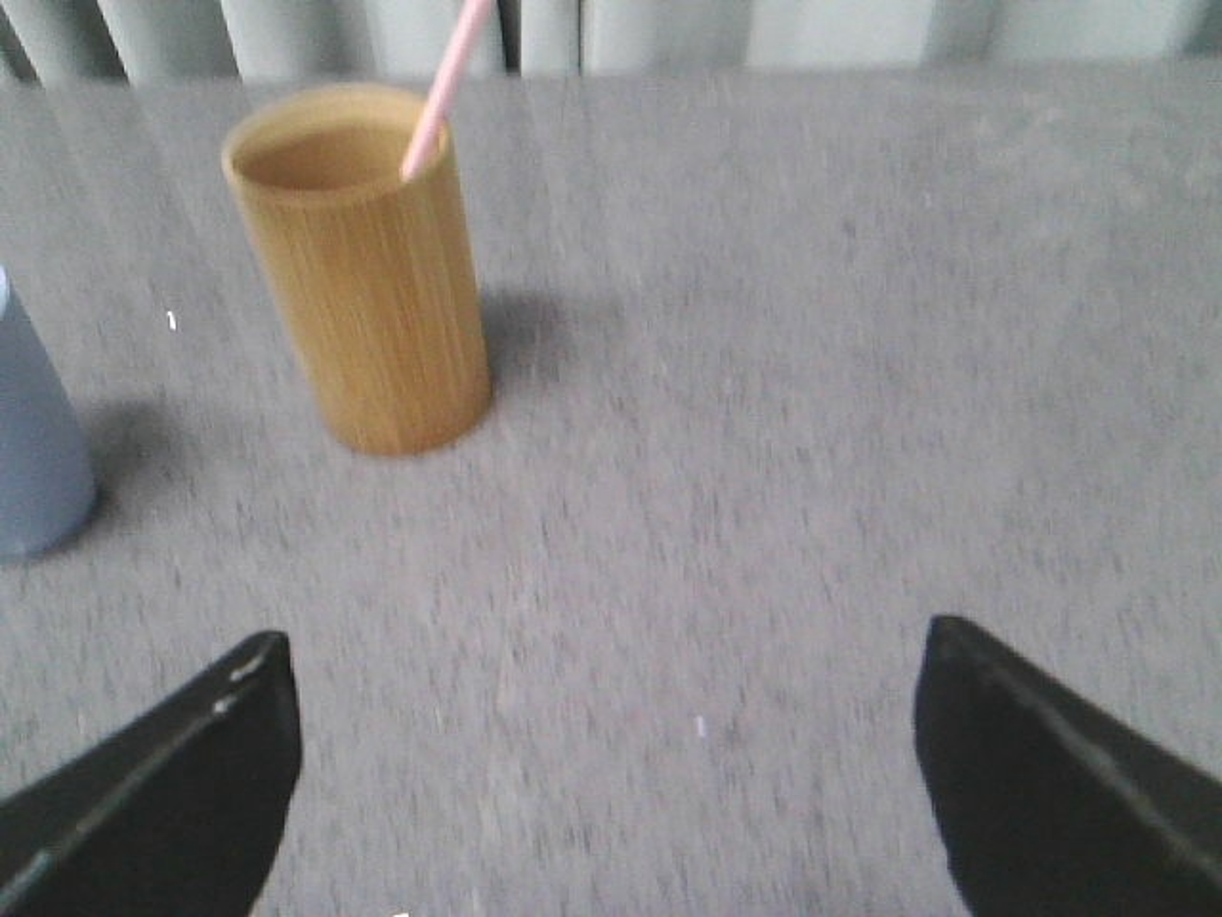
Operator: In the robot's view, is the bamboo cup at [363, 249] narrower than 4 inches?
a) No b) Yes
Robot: b
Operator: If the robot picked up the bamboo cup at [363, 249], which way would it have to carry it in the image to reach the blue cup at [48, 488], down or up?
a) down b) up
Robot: a
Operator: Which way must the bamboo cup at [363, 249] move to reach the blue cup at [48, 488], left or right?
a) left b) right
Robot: a
